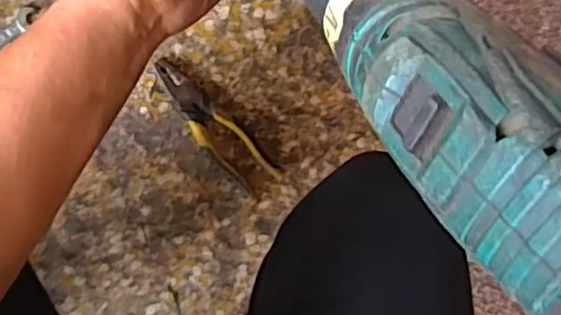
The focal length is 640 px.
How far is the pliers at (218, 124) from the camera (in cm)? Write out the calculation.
Edges: (155, 64), (274, 178)
Physical size across the line of sight ≈ 19.1 cm
Size in pixels = √((274 − 155)² + (178 − 64)²) = 165 px
Distance = focal length × physical size ÷ size in pixels = 640 × 19.1 ÷ 165 = 74.1 cm
